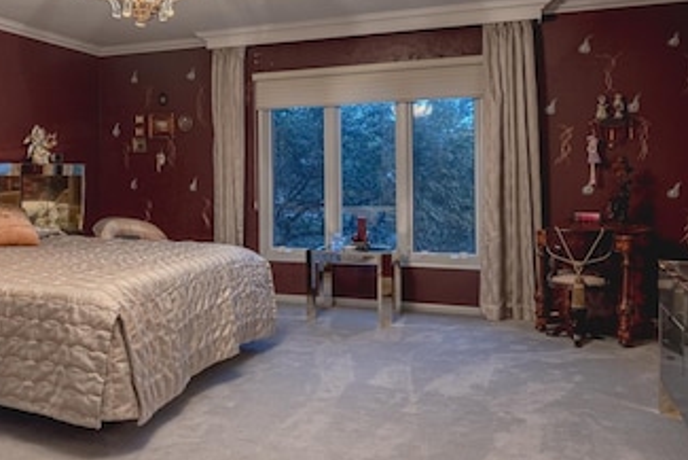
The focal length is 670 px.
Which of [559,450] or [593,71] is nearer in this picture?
[559,450]

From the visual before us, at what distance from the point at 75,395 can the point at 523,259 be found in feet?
12.1

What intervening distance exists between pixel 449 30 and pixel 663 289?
9.64 ft

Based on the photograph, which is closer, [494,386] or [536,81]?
[494,386]

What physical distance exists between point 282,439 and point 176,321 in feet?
2.68

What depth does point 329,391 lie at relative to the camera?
389 centimetres

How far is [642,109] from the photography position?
532 centimetres

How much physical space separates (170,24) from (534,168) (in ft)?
11.0

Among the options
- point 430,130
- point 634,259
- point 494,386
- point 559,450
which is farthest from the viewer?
point 430,130

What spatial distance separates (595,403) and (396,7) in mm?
3265

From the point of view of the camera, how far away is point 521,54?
5367 mm

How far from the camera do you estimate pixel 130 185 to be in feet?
21.9

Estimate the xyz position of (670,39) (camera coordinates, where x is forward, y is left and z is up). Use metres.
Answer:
(5.20, -2.47, 1.47)

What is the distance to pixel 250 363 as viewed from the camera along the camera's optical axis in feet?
14.4

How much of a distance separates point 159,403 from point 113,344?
42 centimetres

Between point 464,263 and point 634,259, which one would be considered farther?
point 464,263

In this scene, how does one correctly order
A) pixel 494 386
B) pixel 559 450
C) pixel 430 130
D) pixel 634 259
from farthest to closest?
pixel 430 130, pixel 634 259, pixel 494 386, pixel 559 450

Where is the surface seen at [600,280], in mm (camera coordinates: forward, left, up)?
(4874, -1751, -325)

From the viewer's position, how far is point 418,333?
517cm

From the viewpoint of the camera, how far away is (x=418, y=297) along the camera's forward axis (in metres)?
6.00

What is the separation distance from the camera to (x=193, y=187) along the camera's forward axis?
649 cm

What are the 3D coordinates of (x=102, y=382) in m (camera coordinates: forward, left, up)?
(3.03, 1.09, -0.67)

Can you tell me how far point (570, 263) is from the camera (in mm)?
5108
